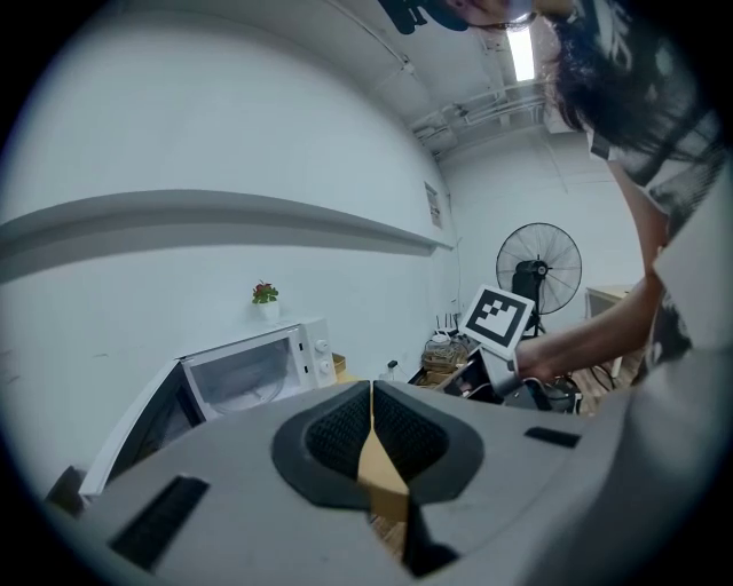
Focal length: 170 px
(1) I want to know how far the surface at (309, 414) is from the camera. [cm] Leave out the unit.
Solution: 6.5
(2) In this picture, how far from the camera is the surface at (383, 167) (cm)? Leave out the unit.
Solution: 121.5
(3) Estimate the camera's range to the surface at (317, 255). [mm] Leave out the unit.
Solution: 940
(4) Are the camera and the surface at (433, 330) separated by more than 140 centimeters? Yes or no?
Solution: yes
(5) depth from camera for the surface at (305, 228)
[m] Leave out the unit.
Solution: 0.891
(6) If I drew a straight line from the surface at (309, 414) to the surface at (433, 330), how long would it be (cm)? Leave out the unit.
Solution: 211.3
